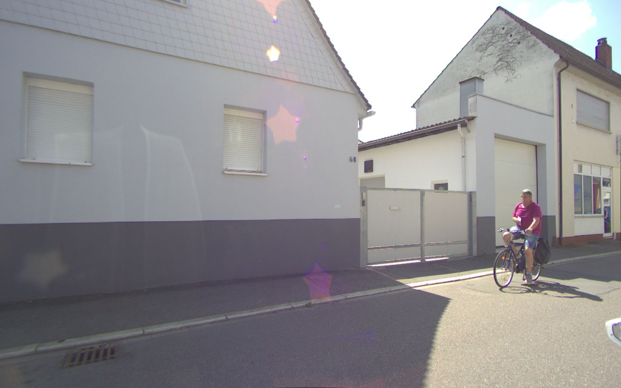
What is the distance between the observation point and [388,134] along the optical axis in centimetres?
1234

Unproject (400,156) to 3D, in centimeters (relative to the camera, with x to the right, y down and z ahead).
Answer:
(340, -147, 1231)

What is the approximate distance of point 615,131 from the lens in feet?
51.3

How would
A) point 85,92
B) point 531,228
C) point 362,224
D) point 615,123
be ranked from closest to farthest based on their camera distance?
point 85,92 → point 531,228 → point 362,224 → point 615,123

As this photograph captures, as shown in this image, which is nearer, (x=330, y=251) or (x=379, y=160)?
(x=330, y=251)

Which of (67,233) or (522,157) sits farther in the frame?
(522,157)

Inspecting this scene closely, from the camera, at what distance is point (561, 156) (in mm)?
12730

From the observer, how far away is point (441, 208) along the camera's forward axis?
9.15 metres

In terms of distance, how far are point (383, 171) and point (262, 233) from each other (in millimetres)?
8000

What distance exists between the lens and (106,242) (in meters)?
5.14

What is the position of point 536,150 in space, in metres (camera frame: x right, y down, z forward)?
(8.55, -1.67, 12.16)

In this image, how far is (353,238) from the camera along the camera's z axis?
7516mm

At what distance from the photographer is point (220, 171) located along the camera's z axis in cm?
603

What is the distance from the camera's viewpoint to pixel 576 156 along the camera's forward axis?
1345cm

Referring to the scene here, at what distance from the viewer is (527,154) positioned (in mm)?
12113

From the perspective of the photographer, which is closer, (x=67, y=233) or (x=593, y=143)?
(x=67, y=233)

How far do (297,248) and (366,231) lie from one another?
1.95 m

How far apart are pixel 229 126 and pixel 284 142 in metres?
1.14

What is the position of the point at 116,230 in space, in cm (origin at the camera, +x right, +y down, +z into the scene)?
(-320, 54, 518)

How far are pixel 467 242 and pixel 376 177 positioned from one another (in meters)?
5.15

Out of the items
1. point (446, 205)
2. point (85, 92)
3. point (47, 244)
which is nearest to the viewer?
point (47, 244)

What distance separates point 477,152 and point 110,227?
32.0 ft

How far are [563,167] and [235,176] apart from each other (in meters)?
13.4
